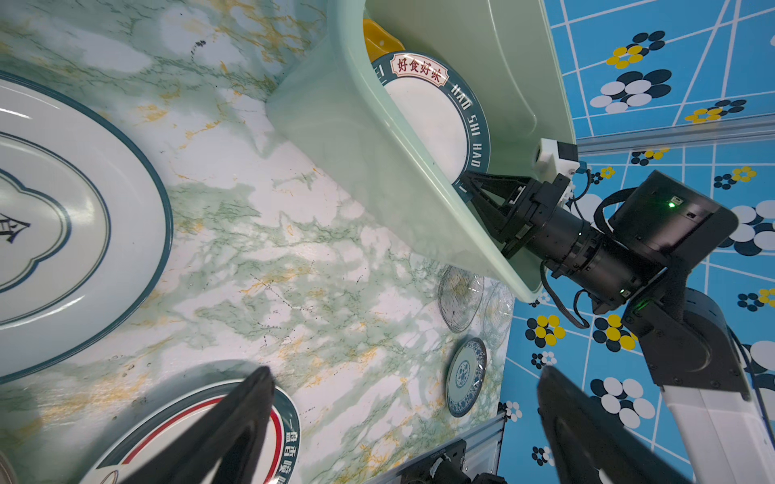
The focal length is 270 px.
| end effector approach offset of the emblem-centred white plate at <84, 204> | 12.3 cm |
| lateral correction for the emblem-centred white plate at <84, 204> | 23.3 cm left |
